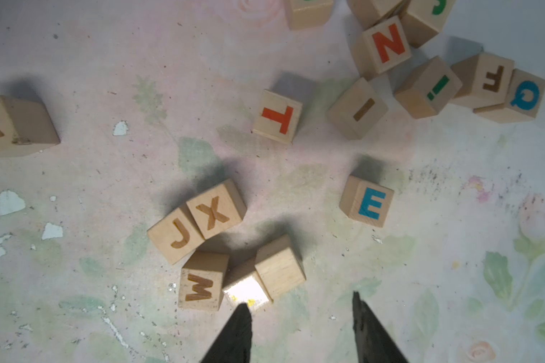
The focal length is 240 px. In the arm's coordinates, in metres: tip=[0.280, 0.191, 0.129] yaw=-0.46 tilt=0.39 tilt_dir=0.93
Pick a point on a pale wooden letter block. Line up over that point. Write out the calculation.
Pale wooden letter block: at (203, 271)
Where the gripper would land: (290, 222)
Gap right in the picture ≈ -0.066 m
Gap up in the picture ≈ -0.025 m
Picture right, in the arm's axes = (cos(yaw), sin(yaw)) = (cos(-0.46), sin(-0.46)) = (0.896, -0.444)
Picture up, in the arm's axes = (-sin(yaw), cos(yaw)) = (0.444, 0.896)
Move = gap right * picture right + gap up * picture up = -0.066 * (0.896, -0.444) + (-0.025) * (0.444, 0.896) = (-0.070, 0.007) m
Target = tip + move = (0.280, 0.191) + (-0.070, 0.007) = (0.210, 0.198) m
Length of the move = sqrt((-0.070)^2 + 0.007^2) = 0.070 m
Lined up already (within 0.02 m)? 0.070 >= 0.02, so no
